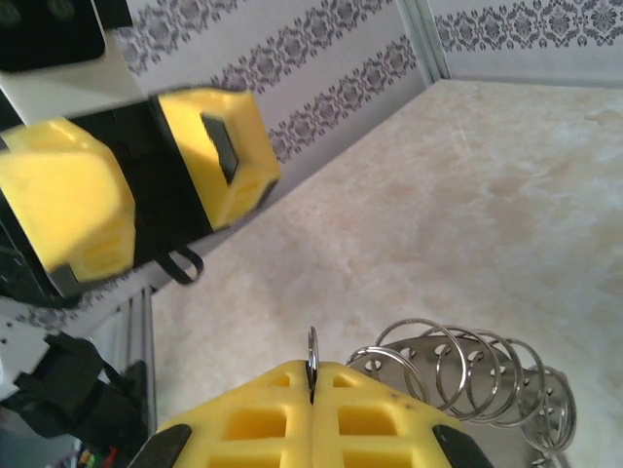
Query: Which of these is closer to the viewer: pixel (x=107, y=233) or pixel (x=324, y=391)? Return JSON.
Result: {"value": "pixel (x=324, y=391)"}
Query: Which of these is closer to the viewer: pixel (x=485, y=227) or pixel (x=479, y=298)? Return JSON.
Result: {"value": "pixel (x=479, y=298)"}
Query: Which of these is closer to the viewer: pixel (x=539, y=95) or pixel (x=324, y=41)? Return JSON.
Result: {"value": "pixel (x=539, y=95)"}
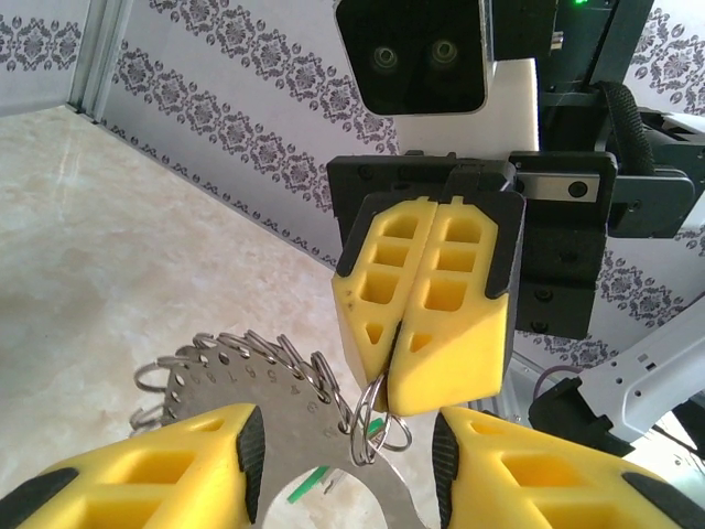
Query: Which of these is closer to the viewer: pixel (x=629, y=412) or pixel (x=461, y=269)? Return JSON.
Result: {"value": "pixel (x=461, y=269)"}
Query: Which of these is closer to the viewer: pixel (x=563, y=233) or pixel (x=195, y=103)? Return JSON.
Result: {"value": "pixel (x=563, y=233)"}
Query: Which of these is closer to the viewer: pixel (x=476, y=466) or pixel (x=159, y=86)? Return JSON.
Result: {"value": "pixel (x=476, y=466)"}
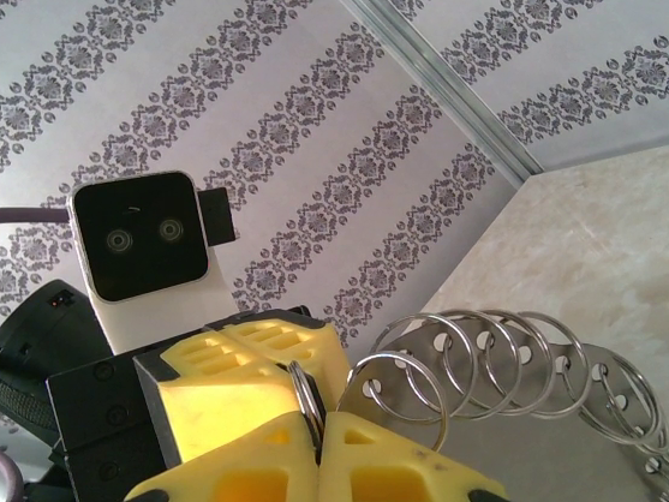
Query: Which of these is closer to the viewer: pixel (x=262, y=386) or pixel (x=596, y=296)? Return JSON.
Result: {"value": "pixel (x=262, y=386)"}
Query: Which of these is closer to the viewer: pixel (x=394, y=241) or pixel (x=590, y=179)? Return JSON.
Result: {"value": "pixel (x=590, y=179)"}
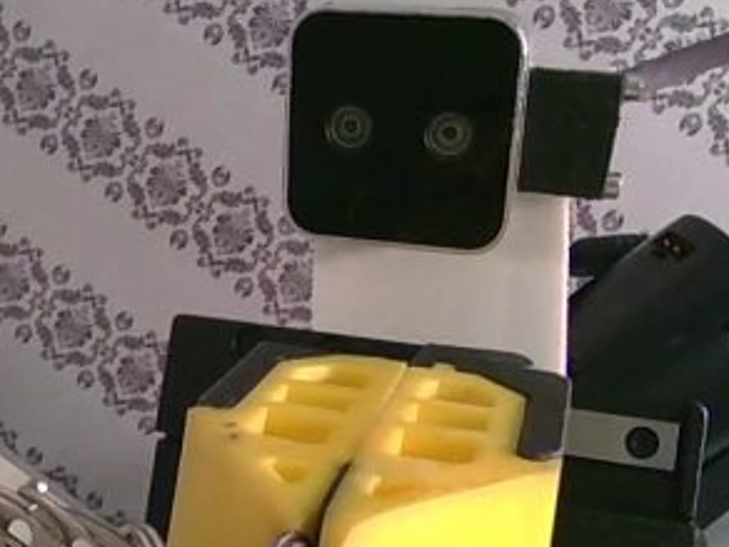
Query: Which of these is closer to the viewer: pixel (x=213, y=116) or pixel (x=585, y=73)? Return JSON.
Result: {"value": "pixel (x=585, y=73)"}
Query: Which of these is closer to the viewer: pixel (x=710, y=178) or pixel (x=360, y=163)? Return JSON.
Result: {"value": "pixel (x=360, y=163)"}
